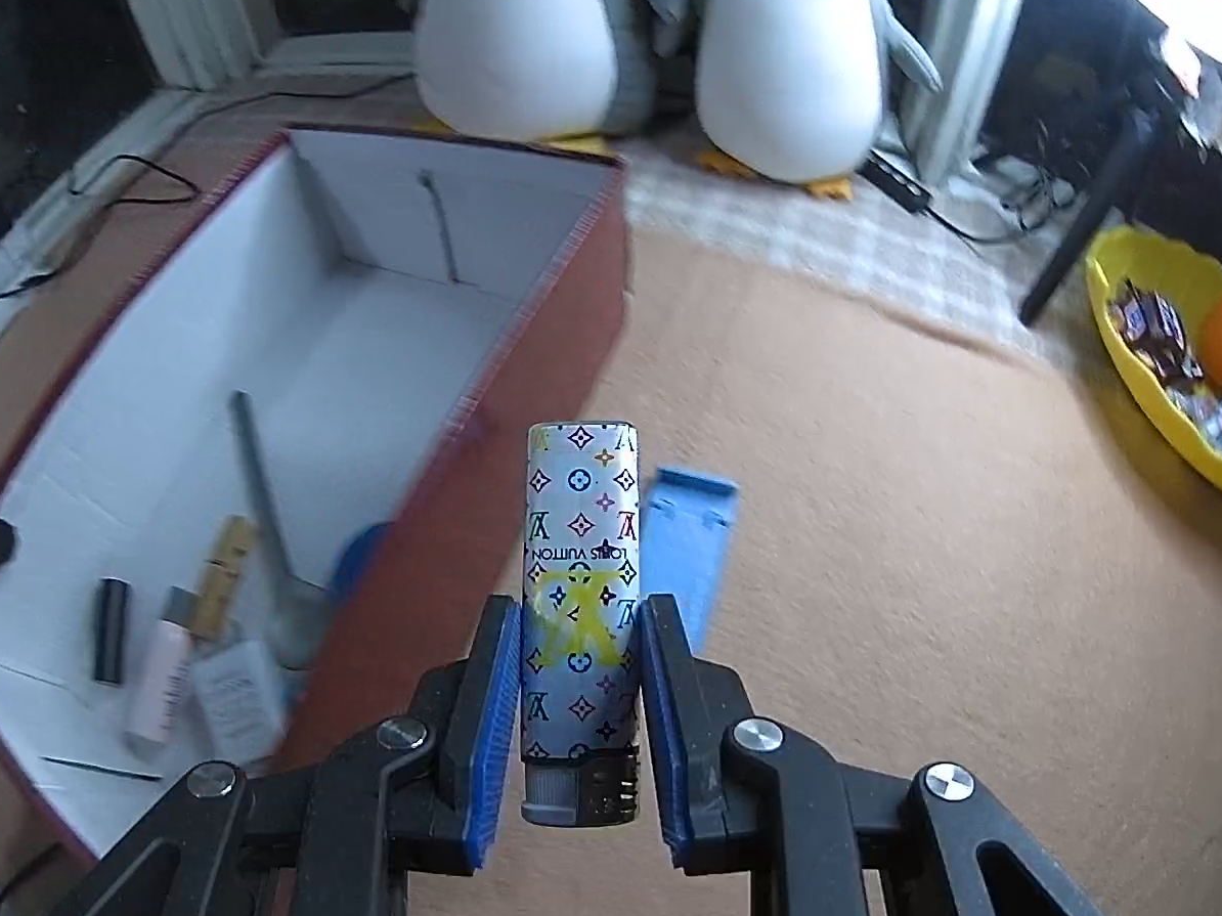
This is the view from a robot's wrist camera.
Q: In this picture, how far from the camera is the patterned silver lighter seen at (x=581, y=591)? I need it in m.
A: ~0.115 metres
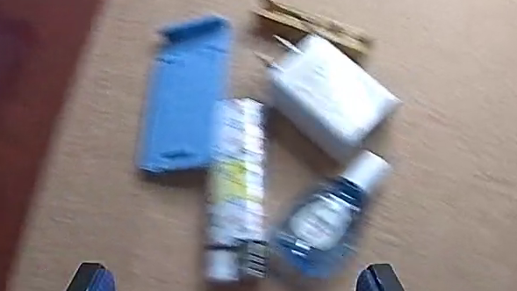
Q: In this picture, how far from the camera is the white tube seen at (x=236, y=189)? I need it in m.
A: ~0.224 metres
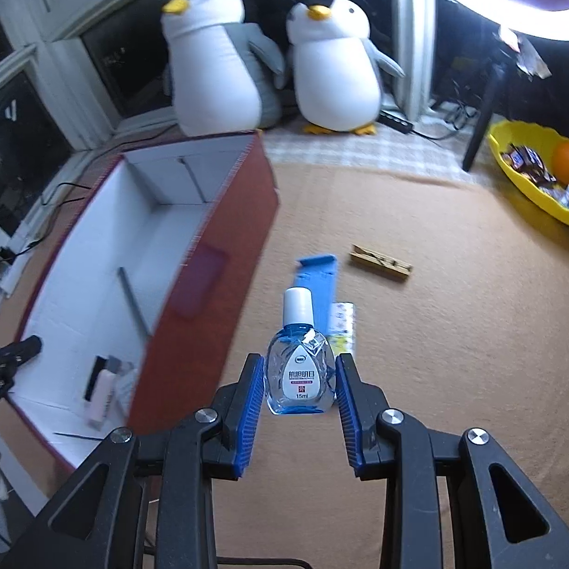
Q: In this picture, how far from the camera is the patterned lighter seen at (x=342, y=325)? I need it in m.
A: ~0.233 metres
